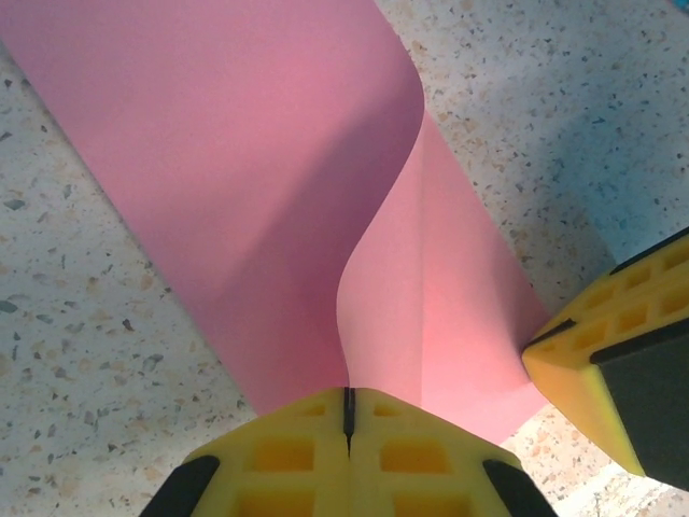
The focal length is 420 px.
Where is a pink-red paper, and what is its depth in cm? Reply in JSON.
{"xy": [259, 139], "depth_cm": 12.3}
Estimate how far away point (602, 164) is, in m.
0.150
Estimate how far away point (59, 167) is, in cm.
11.1
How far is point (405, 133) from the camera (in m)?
0.133
